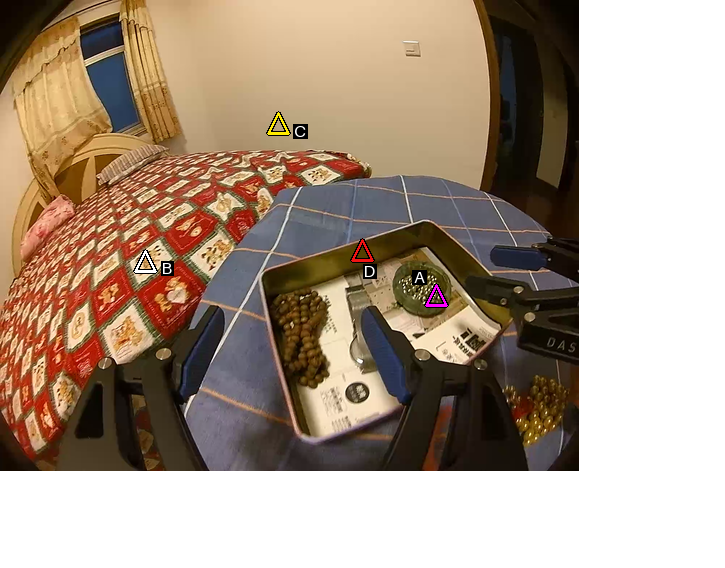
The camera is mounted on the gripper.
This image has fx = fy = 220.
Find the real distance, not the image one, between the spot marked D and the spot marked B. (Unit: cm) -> 33.6 centimetres
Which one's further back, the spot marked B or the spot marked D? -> the spot marked B
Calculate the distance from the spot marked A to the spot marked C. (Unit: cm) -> 176.2 centimetres
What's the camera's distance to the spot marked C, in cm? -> 156.8 centimetres
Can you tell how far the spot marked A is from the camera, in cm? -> 17.5 centimetres
